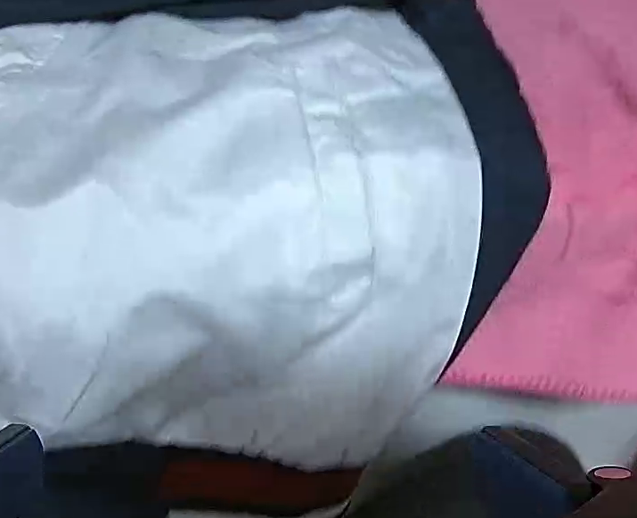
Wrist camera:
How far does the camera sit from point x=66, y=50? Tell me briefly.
32.8 centimetres or so.
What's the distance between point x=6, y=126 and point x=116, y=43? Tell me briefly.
roughly 9.7 centimetres
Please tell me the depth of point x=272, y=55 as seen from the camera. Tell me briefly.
Maybe 28.8 centimetres.
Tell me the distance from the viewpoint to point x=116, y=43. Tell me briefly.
Depth: 32.9 centimetres.
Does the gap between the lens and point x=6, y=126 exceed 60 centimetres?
No
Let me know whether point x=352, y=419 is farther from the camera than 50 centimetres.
No
